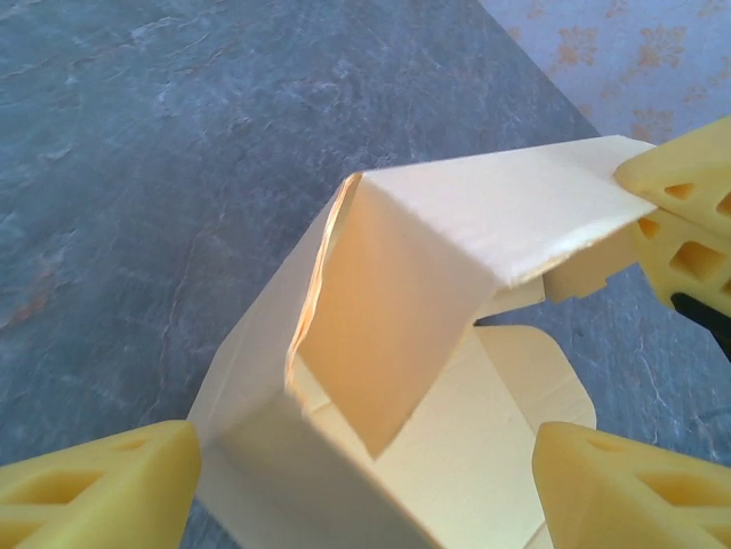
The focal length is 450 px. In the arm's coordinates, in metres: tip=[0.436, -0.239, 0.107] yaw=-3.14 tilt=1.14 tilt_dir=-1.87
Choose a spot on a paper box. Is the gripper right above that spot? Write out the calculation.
Paper box: pixel (400, 332)
Spot straight below the gripper: (365, 442)
Offset right in the picture ≈ -0.007 m (measured in the arm's xy plane; from this camera angle, the point appears right of the landing spot)
Offset up in the picture ≈ 0.013 m
Picture right, in the arm's axes = (cos(yaw), sin(yaw)) = (cos(-3.14), sin(-3.14)) = (-1.000, -0.002)
Picture up, in the arm's axes = (-sin(yaw), cos(yaw)) = (0.002, -1.000)
Move = offset right × picture right + offset up × picture up = -0.007 × (-1.000, -0.002) + 0.013 × (0.002, -1.000) = (0.007, -0.013) m
Goal = tip + move = (0.436, -0.239) + (0.007, -0.013) = (0.443, -0.252) m
Distance to move = √(0.007² + (-0.013)²) = 0.015 m
Lined up (within 0.02 m)? 0.015 < 0.02, so yes
